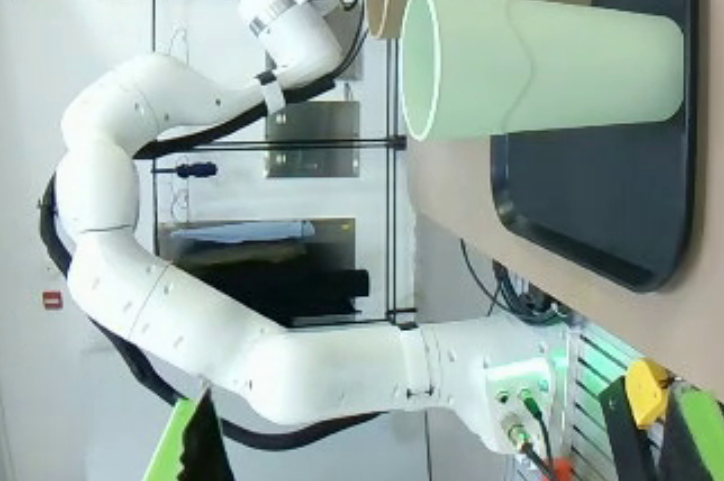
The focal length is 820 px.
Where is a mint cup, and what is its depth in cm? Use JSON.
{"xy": [495, 64], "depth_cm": 42.4}
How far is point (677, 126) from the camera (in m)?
0.474
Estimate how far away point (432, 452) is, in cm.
455.0
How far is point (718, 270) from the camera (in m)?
0.444
